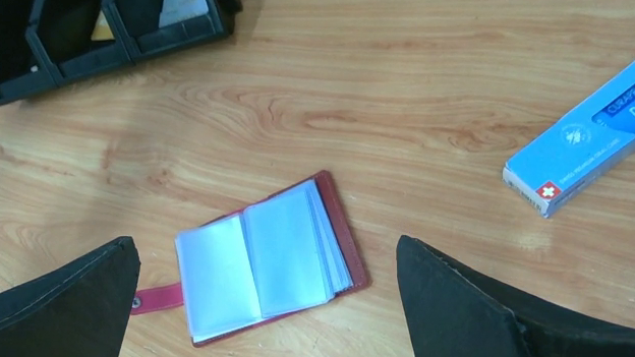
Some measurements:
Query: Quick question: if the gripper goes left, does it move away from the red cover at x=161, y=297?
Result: No.
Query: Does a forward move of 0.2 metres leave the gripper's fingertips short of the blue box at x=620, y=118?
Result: No.
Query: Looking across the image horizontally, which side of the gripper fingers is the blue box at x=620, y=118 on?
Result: Right.
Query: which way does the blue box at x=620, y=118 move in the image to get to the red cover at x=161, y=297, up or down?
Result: Down.
